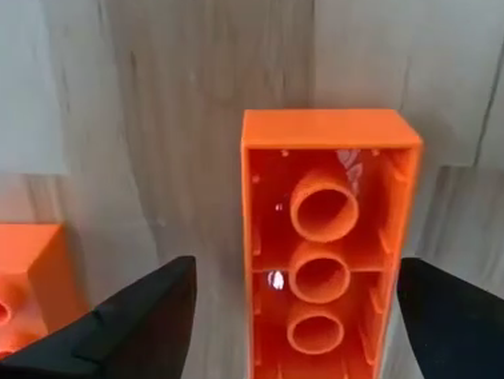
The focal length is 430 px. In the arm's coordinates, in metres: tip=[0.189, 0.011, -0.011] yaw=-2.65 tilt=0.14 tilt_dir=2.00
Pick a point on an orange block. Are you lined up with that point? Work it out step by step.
Orange block: at (328, 267)
Spot straight below the gripper: (305, 279)
Offset right in the image ≈ 0.003 m
Offset up in the image ≈ 0.013 m
Image right, in the arm's axes = (cos(yaw), sin(yaw)) = (cos(-2.65), sin(-2.65)) = (-0.882, -0.472)
Image up, in the arm's axes = (-sin(yaw), cos(yaw)) = (0.472, -0.882)
Move = offset right × image right + offset up × image up = 0.003 × (-0.882, -0.472) + 0.013 × (0.472, -0.882) = (0.003, -0.013) m
Goal = tip + move = (0.189, 0.011) + (0.003, -0.013) = (0.192, -0.002) m
Length of the move = √(0.003² + (-0.013)²) = 0.013 m
Lined up (within 0.02 m)? 0.013 < 0.02, so yes
